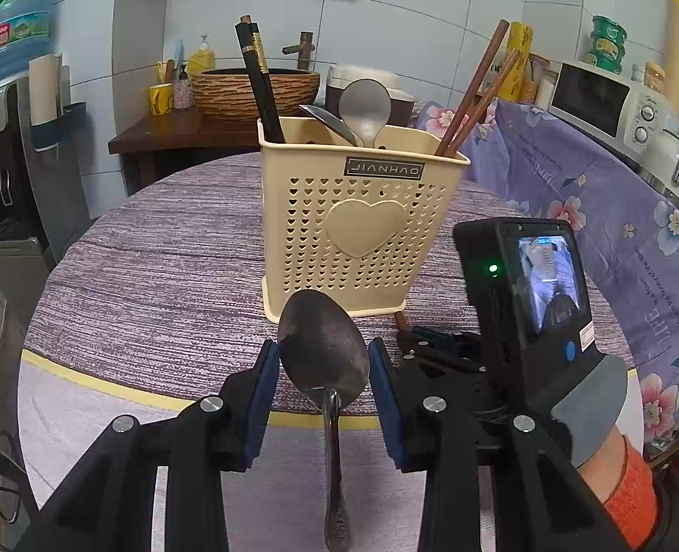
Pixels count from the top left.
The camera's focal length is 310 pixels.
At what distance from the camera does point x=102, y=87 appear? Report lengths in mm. 512 mm.
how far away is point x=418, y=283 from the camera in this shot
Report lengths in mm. 321 mm.
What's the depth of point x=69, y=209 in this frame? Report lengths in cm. 61.7 cm.
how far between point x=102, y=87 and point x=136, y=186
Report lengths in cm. 35.2 cm.
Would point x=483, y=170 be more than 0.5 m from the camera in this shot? Yes.
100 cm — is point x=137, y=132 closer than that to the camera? Yes.
